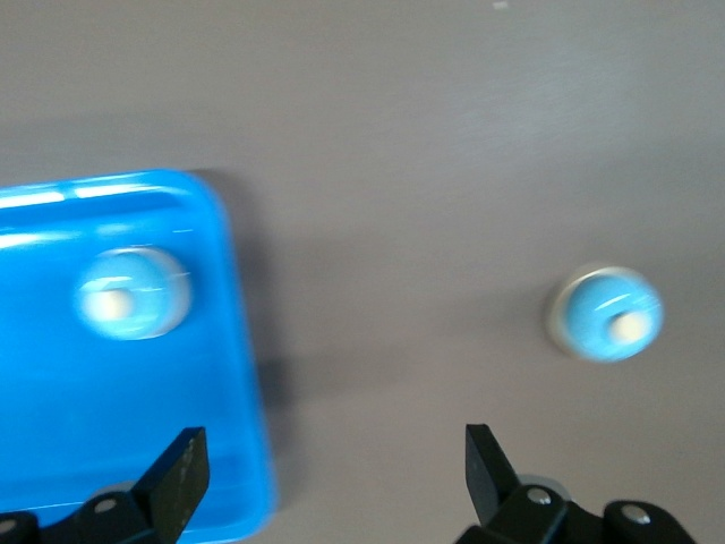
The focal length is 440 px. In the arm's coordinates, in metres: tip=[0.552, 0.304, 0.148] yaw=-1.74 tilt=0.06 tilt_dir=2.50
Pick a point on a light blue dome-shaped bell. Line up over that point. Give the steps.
Light blue dome-shaped bell: at (607, 314)
Going straight down, the gripper lands at: (353, 321)
Gap right in the picture ~ 0.159 m
Gap up in the picture ~ 0.013 m
Picture right, in the arm's axes = (cos(yaw), sin(yaw)) = (cos(-1.74), sin(-1.74)) = (-0.168, -0.986)
Picture up, in the arm's axes = (-sin(yaw), cos(yaw)) = (0.986, -0.168)
Move = gap right * picture right + gap up * picture up = 0.159 * (-0.168, -0.986) + 0.013 * (0.986, -0.168) = (-0.014, -0.159) m
Target = tip + move = (0.552, 0.304) + (-0.014, -0.159) = (0.538, 0.145) m
Length of the move = sqrt((-0.014)**2 + (-0.159)**2) = 0.160 m
Lined up already (within 0.02 m)? 0.160 >= 0.02, so no
